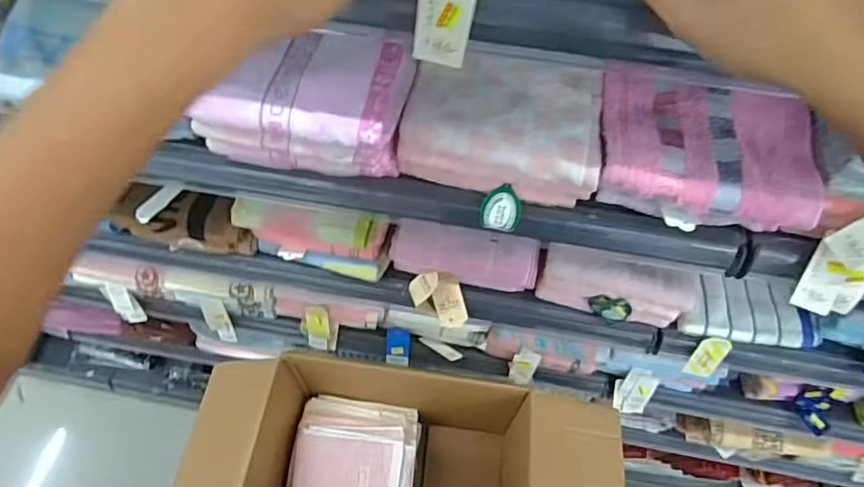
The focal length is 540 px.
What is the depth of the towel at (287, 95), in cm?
54.5
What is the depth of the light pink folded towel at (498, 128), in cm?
54.8
